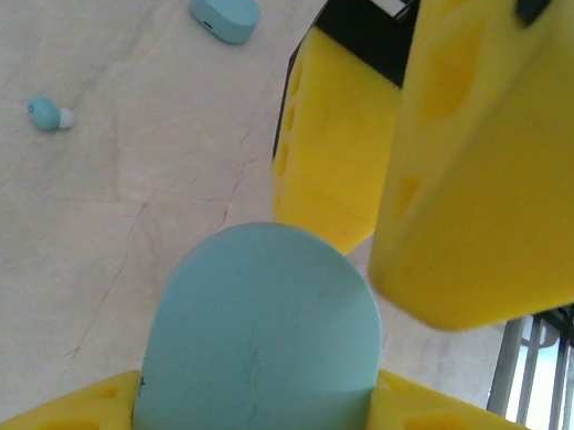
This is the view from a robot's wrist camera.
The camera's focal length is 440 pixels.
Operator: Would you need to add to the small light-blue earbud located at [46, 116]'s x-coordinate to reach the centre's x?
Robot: yes
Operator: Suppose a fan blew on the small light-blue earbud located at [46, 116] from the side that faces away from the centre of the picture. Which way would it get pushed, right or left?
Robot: right
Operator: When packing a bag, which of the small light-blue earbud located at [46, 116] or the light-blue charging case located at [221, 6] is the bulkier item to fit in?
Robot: the light-blue charging case
